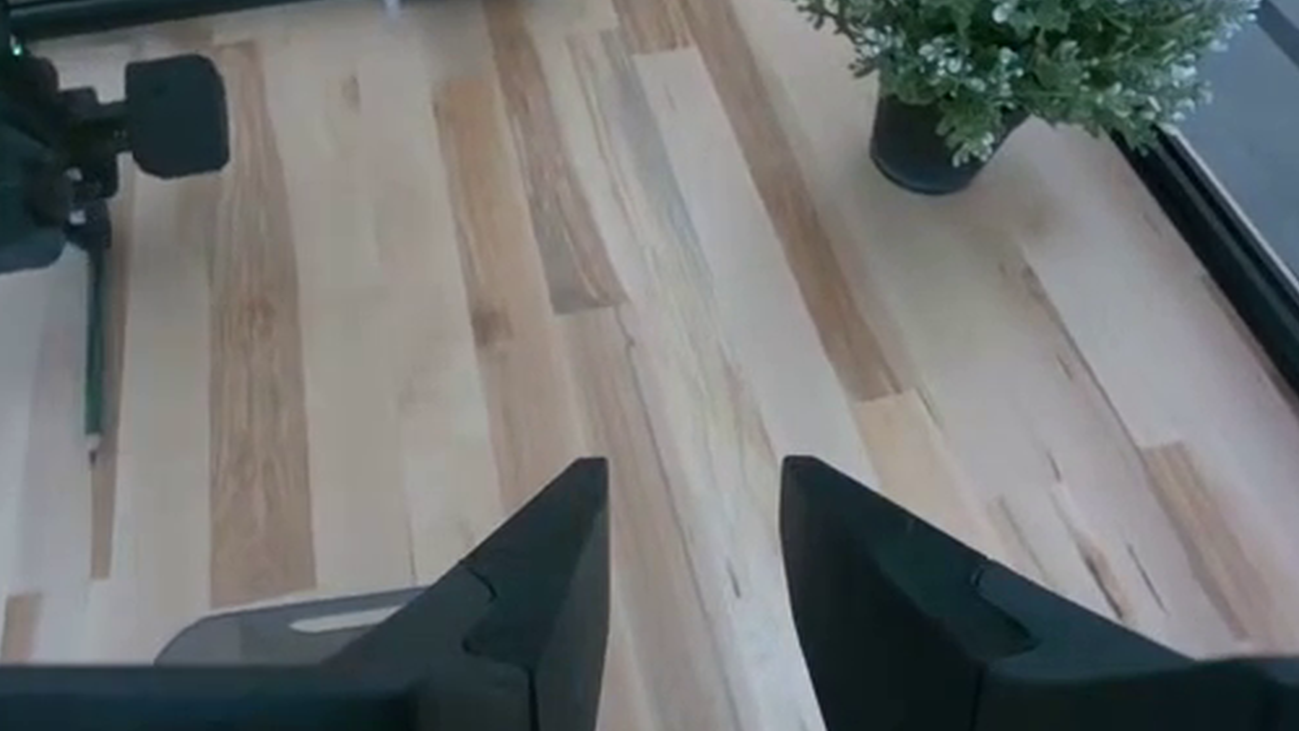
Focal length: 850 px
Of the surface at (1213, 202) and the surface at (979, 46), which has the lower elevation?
The surface at (1213, 202)
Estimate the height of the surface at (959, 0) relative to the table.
15.7 centimetres
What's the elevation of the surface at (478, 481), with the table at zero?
0.0 centimetres
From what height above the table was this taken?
37.9 centimetres
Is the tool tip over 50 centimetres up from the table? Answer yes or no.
No
